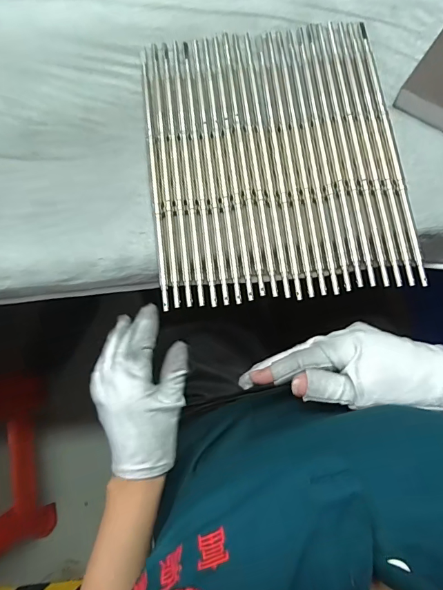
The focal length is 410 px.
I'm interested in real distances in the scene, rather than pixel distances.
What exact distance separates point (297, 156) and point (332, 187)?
1.63 inches

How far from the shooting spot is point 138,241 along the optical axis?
0.354 metres

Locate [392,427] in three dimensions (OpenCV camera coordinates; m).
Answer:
(0.105, 0.081, 0.252)

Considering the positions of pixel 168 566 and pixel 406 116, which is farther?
pixel 406 116

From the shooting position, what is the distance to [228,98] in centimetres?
38.4

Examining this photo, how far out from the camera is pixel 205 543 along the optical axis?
8.41 inches

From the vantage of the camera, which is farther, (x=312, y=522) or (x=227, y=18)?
(x=227, y=18)

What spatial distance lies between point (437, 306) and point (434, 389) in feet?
1.082

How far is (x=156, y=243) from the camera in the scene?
0.349 meters

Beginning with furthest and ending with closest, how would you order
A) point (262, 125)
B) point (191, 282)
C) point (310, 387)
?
point (262, 125), point (191, 282), point (310, 387)

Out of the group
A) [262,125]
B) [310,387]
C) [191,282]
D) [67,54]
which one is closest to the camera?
[310,387]

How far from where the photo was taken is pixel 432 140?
36.7cm

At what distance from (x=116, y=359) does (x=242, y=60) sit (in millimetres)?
307

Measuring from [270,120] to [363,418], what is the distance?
267 mm

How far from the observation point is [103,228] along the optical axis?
36.1cm

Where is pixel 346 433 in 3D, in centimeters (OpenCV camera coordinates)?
(7.7, 8.6, 25.4)

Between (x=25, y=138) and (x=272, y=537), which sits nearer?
(x=272, y=537)

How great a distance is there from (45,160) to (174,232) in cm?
14.6

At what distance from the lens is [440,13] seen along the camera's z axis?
0.395 m

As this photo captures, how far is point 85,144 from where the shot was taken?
15.11 inches

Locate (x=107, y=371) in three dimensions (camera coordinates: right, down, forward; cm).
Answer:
(-10.5, 7.0, 38.0)

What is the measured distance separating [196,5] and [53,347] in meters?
0.778

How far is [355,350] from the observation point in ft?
0.935
